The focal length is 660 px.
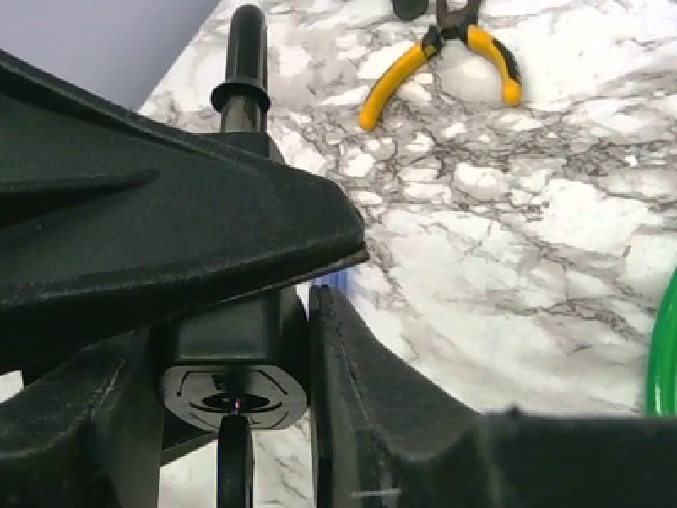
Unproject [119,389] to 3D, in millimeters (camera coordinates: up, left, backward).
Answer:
(-19, 31, -90)

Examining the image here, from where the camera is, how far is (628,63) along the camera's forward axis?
40.8cm

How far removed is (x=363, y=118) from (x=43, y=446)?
0.42 meters

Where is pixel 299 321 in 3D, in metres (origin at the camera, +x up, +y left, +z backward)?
(-0.013, 0.008, -0.128)

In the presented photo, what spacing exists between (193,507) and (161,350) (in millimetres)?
303

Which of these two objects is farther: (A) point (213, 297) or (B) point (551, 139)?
(B) point (551, 139)

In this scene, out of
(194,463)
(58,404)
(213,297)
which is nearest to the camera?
(58,404)

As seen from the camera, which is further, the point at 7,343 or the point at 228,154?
the point at 228,154

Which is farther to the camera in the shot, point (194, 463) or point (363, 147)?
point (363, 147)

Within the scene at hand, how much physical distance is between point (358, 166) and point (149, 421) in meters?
0.37

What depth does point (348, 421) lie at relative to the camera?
0.273 ft

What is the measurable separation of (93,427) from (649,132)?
1.217 feet

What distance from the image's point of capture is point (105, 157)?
11.2 centimetres

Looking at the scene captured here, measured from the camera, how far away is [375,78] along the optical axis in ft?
1.66

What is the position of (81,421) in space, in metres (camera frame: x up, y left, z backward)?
(-0.020, 0.031, -0.078)

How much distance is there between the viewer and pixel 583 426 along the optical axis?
0.120 feet

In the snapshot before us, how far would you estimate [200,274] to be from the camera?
10.2cm

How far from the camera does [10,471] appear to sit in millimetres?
54

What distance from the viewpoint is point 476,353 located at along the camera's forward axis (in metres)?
0.36

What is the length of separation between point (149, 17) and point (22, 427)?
2.273ft

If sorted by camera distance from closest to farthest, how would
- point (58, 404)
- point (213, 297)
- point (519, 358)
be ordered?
point (58, 404) → point (213, 297) → point (519, 358)

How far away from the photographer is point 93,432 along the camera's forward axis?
0.256 feet

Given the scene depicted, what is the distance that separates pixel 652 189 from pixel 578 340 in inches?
3.62
